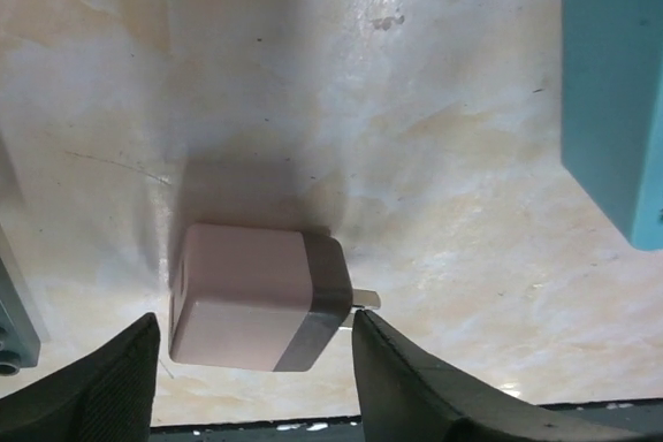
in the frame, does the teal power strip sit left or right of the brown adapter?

right

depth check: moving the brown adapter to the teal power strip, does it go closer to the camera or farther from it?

closer

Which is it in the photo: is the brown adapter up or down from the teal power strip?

down

